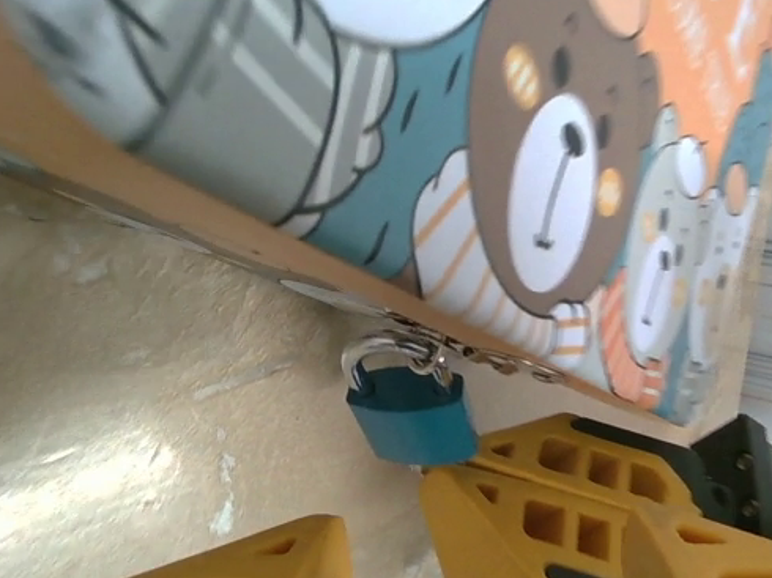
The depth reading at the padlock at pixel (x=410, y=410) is 0.13 m.
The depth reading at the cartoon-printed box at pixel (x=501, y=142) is 0.07 m.
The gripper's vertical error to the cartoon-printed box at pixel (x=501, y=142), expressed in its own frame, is 0.06 m up.
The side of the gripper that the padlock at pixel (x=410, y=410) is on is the left.
